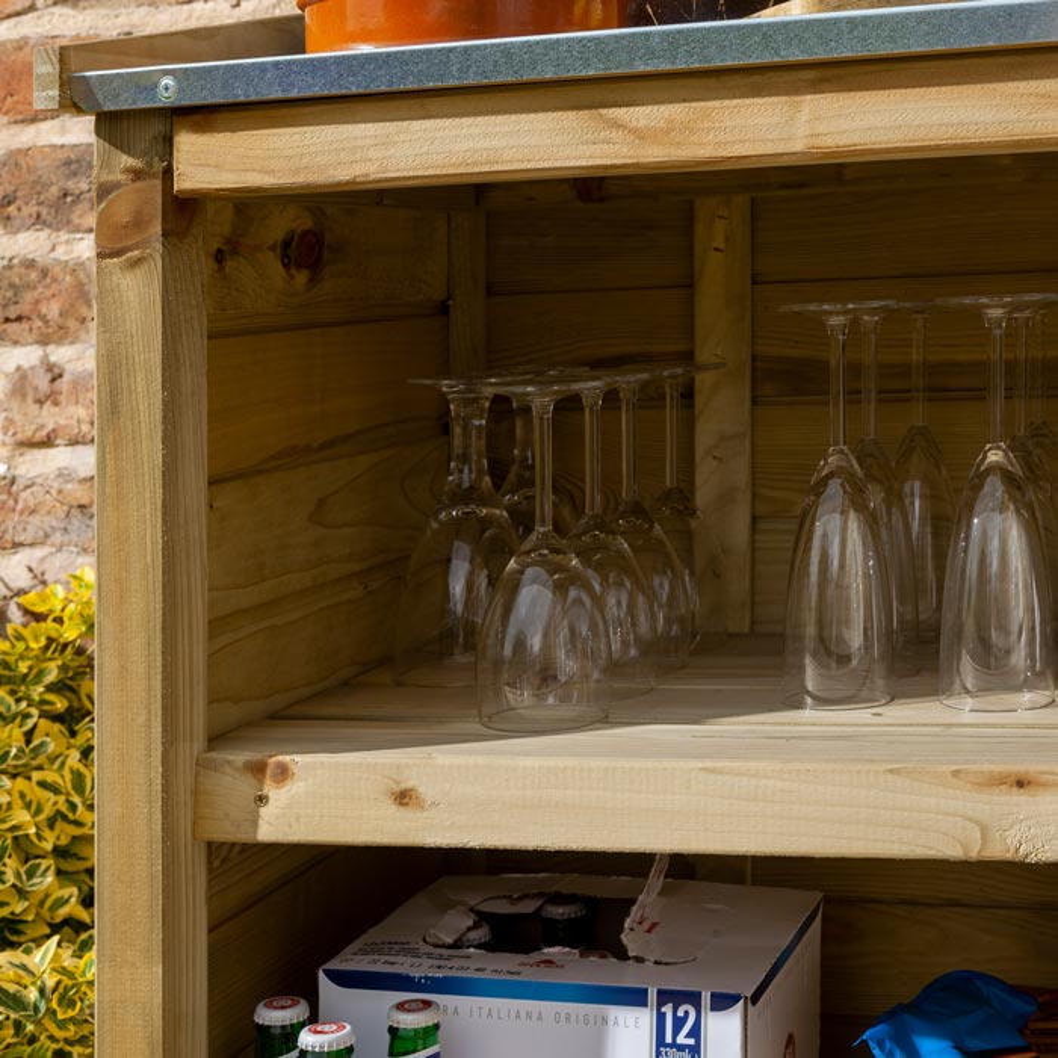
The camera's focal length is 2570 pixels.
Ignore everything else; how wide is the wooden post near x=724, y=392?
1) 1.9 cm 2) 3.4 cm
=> 2
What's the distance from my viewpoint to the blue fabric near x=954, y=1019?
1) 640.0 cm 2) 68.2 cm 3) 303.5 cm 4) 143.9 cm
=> 4
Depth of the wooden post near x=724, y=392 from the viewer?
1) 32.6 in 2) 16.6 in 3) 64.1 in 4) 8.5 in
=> 3
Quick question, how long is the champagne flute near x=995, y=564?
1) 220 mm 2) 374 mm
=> 1
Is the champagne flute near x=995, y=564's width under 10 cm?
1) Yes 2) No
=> 1
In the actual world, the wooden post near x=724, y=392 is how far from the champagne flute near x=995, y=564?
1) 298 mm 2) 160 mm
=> 1
